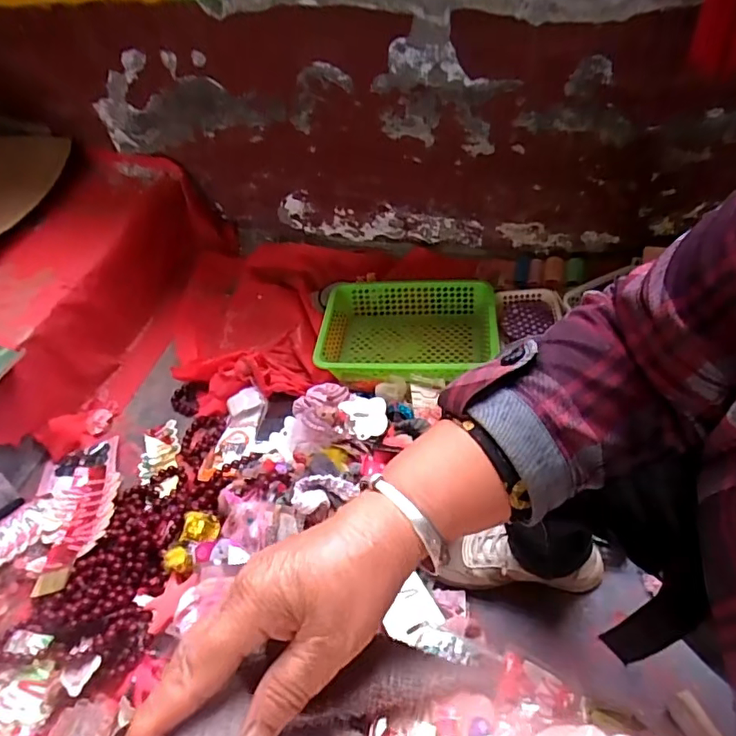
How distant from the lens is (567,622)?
0.725 metres

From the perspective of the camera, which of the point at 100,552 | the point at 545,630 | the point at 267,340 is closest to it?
the point at 545,630

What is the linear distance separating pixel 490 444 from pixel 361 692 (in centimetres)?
13.8

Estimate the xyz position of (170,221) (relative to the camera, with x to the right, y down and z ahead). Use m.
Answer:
(-0.461, -0.347, 1.262)

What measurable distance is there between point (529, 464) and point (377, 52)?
895mm

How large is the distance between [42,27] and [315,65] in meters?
0.622

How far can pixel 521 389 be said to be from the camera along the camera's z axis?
306 mm

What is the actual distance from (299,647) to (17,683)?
74.0cm

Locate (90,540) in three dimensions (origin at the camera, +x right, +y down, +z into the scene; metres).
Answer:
(-0.429, 0.265, 0.883)

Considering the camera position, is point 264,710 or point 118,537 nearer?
point 264,710

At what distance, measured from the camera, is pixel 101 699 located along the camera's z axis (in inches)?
29.29

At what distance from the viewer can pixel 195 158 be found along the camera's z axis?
1290 mm

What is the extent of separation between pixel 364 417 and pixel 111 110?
999mm

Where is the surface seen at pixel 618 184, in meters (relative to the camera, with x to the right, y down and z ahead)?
(0.484, -0.353, 0.962)

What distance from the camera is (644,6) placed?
726mm

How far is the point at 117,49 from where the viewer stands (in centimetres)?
112.6

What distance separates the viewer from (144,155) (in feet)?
4.369

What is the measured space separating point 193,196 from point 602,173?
0.963 meters

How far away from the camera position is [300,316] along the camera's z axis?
44.56 inches

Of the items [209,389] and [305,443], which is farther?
[209,389]

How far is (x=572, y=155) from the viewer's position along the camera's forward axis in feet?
3.158

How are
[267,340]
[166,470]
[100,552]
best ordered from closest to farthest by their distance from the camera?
[100,552] → [166,470] → [267,340]

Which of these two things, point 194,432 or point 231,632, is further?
point 194,432
